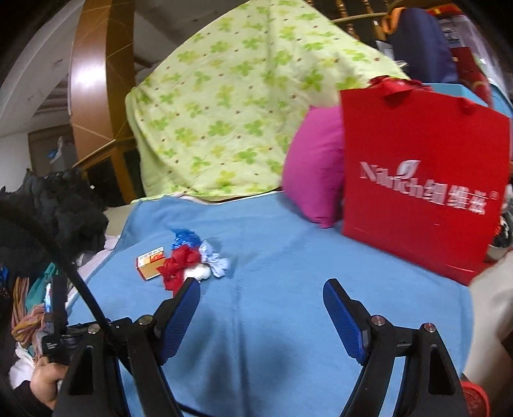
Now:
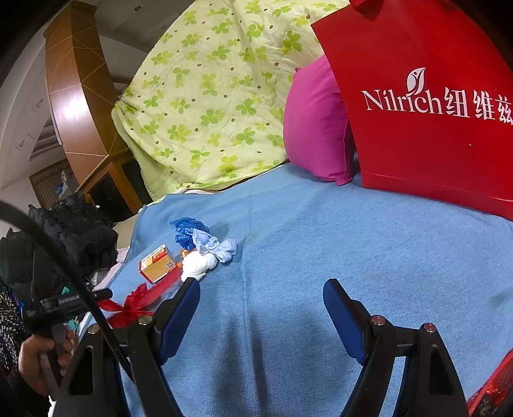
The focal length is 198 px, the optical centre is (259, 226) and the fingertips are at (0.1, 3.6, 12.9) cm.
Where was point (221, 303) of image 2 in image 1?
[212, 312]
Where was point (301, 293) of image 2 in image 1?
[282, 313]
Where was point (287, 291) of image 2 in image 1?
[271, 309]
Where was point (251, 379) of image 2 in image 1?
[238, 384]
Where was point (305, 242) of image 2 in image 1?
[288, 272]
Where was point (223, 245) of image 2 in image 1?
[221, 262]
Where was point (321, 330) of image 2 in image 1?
[300, 347]
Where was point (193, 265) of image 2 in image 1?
[189, 272]
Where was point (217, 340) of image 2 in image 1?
[207, 347]
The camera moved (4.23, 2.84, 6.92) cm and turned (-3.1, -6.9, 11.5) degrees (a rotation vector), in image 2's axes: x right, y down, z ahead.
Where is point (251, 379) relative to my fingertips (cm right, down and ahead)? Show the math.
In image 1: (238, 384)
Lens distortion: too large to triangulate
Estimated depth: about 14.9 cm
Right of the camera: about -0.8 cm
Down from the camera: about 14.9 cm
From the fingertips = (right, down, depth) - fingertips = (-0.8, 14.9, 14.9) - (0.1, 3.6, 12.9) = (-0.9, 11.3, 2.0) cm
Would closing now pinch that exact spot? no
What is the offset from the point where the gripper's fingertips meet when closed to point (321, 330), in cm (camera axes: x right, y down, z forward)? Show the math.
In image 1: (300, 347)
Lens distortion: too large to triangulate
Estimated depth: about 17.0 cm
Right of the camera: about 6.2 cm
Down from the camera: about 10.4 cm
From the fingertips = (right, down, depth) - fingertips = (6.2, 10.4, 17.0) - (0.1, 3.6, 12.9) = (6.1, 6.8, 4.1) cm
Would closing now pinch that exact spot? no
